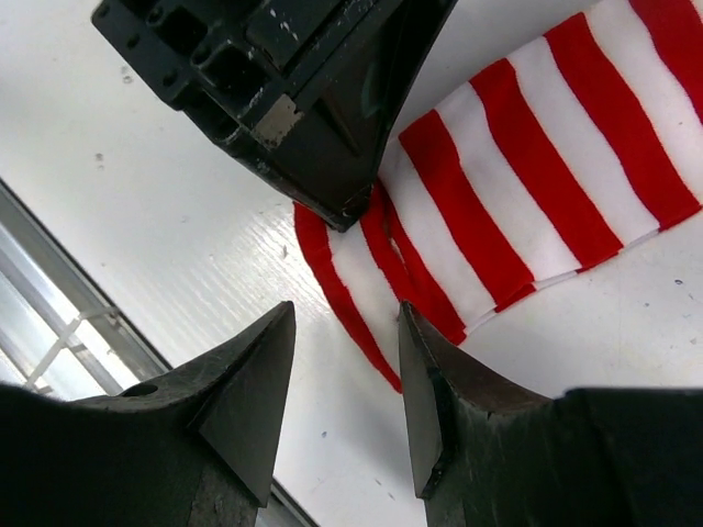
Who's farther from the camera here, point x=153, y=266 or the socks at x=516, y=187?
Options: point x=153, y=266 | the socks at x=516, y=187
point x=153, y=266
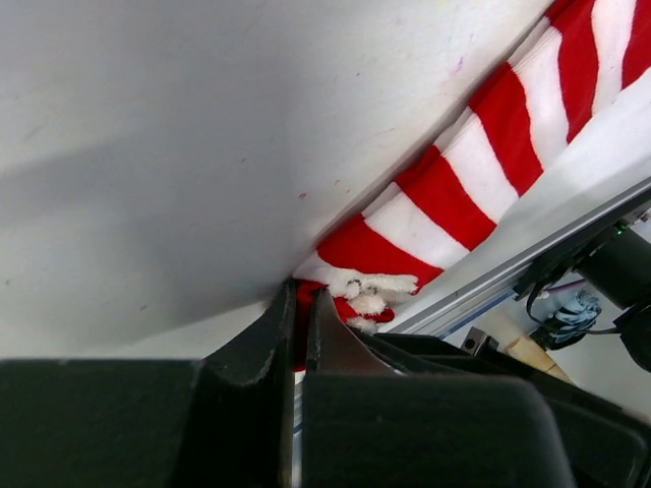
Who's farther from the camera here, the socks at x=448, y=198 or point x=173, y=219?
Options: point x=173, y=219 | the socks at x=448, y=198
the socks at x=448, y=198
